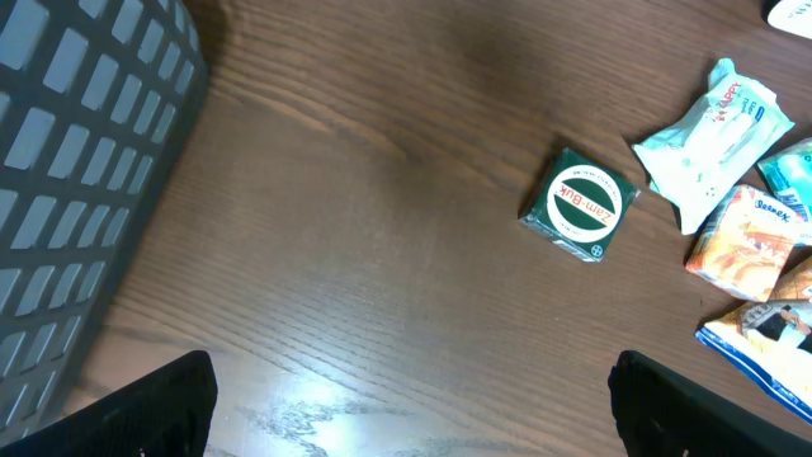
Sliding the snack packet at pixel 698,156 straight sideways out of the frame, which way is the longer trip, left or right?
left
Someone directly behind the camera, looking where it looks, wants to face the dark green Zam-Buk box at pixel 585,197. Should they turn left or right?
right
